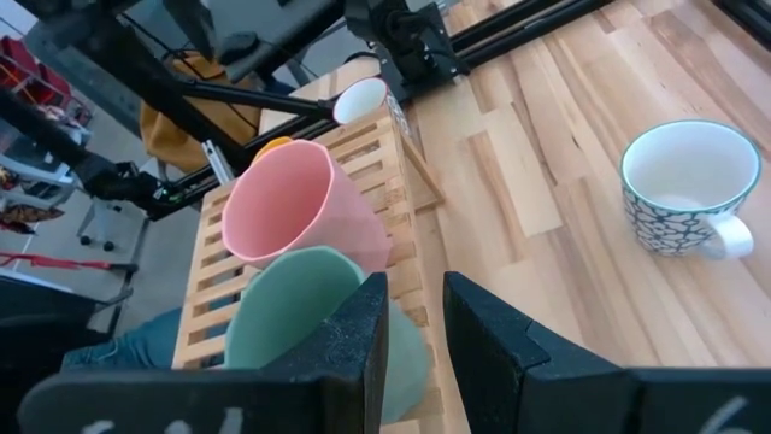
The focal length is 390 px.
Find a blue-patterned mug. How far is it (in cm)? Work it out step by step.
Pixel: (692, 160)
Edge pixels: (684, 255), (694, 120)
Apparent size = √((694 − 684)² + (255 − 120)²) = 135 px
Physical size ≈ 11.6 cm
Depth = focal length × physical size / apparent size = 390 × 11.6 / 135 = 33.5 cm
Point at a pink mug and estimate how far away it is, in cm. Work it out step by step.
Pixel: (298, 206)
Edge pixels: (227, 202), (371, 207)
Apparent size = √((371 − 227)² + (207 − 202)²) = 144 px
Physical size ≈ 9.7 cm
Depth = focal length × physical size / apparent size = 390 × 9.7 / 144 = 26.3 cm
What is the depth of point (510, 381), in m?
0.065
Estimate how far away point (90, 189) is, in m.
0.701
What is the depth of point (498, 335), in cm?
7.0
